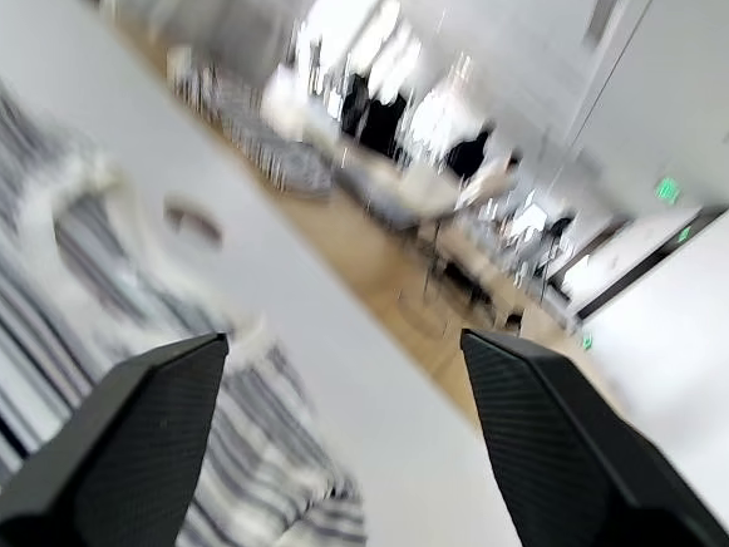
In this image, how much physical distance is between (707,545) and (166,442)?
8.3 cm

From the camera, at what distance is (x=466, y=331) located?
102 millimetres

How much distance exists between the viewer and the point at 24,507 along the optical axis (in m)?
0.043

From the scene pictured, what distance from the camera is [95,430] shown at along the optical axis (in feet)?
0.180

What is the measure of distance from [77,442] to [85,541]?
0.043 ft

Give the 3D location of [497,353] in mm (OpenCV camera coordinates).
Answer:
(29, 17, 82)

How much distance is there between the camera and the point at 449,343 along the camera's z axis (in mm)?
524

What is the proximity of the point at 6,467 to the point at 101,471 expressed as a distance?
0.117 meters

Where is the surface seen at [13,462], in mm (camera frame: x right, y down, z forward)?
(-122, 65, 125)

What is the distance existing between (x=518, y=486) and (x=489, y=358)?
2.6 cm

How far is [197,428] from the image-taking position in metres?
0.084

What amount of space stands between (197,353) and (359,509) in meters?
0.166

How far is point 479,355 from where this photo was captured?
92mm

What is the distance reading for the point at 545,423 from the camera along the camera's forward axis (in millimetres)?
64

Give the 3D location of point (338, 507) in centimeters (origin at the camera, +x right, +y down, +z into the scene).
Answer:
(-1.4, 12.4, 19.4)

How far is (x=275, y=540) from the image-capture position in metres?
0.165

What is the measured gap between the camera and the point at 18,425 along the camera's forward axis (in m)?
0.135
